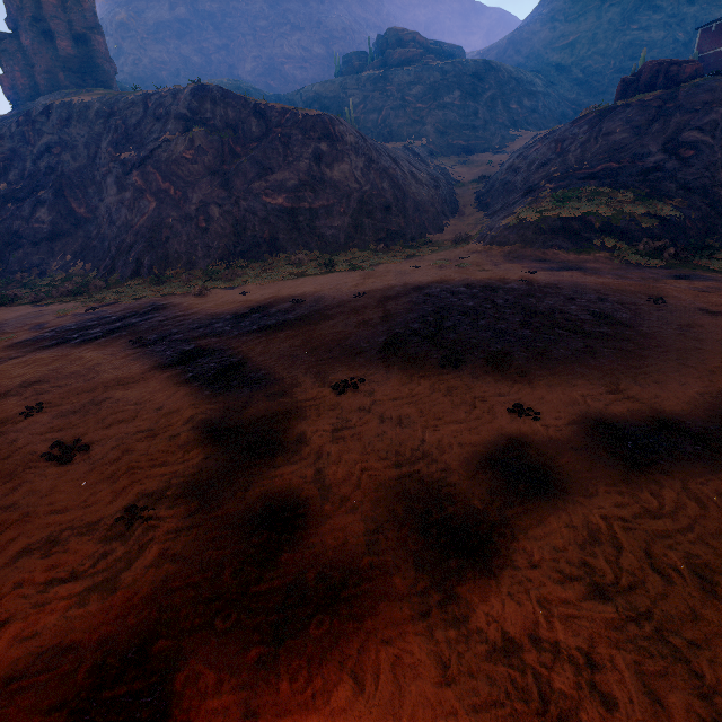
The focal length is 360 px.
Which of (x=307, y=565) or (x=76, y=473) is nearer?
(x=307, y=565)

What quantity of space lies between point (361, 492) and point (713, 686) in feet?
12.0

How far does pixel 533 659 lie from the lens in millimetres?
3156

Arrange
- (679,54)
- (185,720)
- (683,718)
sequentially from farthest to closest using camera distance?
(679,54)
(185,720)
(683,718)

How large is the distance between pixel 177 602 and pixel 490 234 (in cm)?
2295

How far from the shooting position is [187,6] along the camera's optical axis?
72.9m

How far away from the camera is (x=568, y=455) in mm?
5324

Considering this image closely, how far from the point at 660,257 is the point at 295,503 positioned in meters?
18.5

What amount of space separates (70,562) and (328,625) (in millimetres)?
3434

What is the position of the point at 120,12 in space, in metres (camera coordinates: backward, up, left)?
(-70.12, 67.60, 46.79)

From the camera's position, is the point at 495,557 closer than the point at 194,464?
Yes

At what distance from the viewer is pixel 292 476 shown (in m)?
5.57

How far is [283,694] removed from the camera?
10.3 ft

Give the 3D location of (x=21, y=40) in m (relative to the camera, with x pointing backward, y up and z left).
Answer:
(-38.66, 34.37, 36.30)

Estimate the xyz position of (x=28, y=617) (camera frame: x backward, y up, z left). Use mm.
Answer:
(-3943, -2803, 3629)

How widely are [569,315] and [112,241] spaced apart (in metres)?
28.6

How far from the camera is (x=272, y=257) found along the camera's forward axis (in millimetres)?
23062

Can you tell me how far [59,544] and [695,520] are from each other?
7919 millimetres

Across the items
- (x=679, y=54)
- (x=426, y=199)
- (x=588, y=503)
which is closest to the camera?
(x=588, y=503)

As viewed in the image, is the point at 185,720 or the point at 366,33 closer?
the point at 185,720

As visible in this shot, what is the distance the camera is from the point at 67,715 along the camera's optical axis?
3.13 meters

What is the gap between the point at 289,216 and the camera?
24.8m

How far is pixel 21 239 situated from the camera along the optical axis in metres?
26.5
